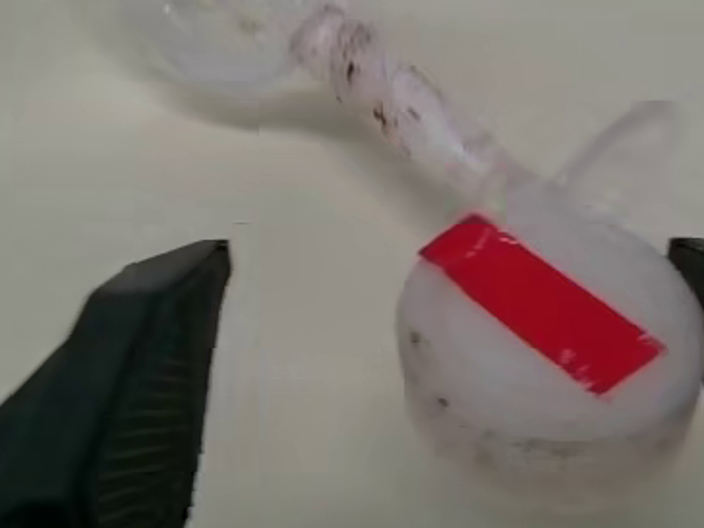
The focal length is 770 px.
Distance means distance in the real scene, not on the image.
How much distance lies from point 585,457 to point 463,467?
0.047 feet

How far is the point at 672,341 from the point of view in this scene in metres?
0.083

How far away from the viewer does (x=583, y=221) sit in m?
0.093

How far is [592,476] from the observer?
0.278 feet

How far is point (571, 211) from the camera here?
0.094m

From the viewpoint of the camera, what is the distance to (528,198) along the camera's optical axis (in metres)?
0.097

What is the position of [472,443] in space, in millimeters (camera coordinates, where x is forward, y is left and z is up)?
(86, -13, -20)

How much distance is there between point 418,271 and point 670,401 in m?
0.032

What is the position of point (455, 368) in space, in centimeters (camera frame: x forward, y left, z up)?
(8.5, -1.2, -1.1)

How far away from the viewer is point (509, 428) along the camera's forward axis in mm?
82

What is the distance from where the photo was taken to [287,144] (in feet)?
0.669

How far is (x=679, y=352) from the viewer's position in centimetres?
8.3

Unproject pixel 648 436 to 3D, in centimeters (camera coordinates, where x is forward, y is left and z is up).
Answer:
(8.1, -3.2, -1.8)

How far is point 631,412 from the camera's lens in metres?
0.080

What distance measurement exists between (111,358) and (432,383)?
0.036m
